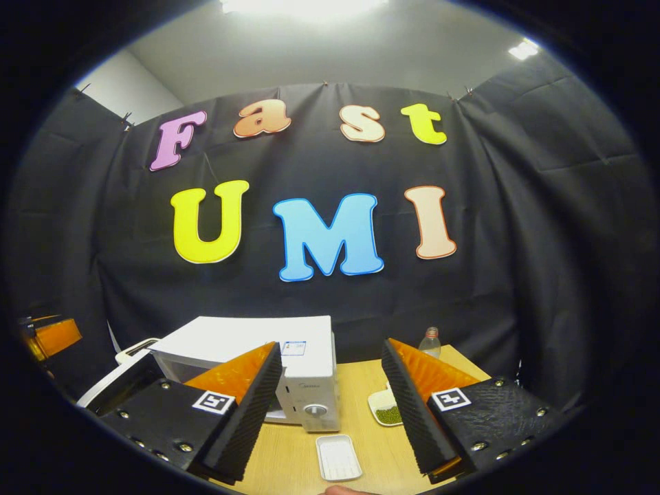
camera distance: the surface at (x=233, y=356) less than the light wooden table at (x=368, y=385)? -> yep
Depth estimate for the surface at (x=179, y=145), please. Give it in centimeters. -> 67.4 centimeters
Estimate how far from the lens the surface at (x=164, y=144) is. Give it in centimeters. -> 65.8 centimeters
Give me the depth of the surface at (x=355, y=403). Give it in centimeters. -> 42.4 centimeters
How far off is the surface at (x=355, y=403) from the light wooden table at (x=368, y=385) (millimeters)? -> 88 millimeters
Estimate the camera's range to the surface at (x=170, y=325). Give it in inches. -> 24.1 inches
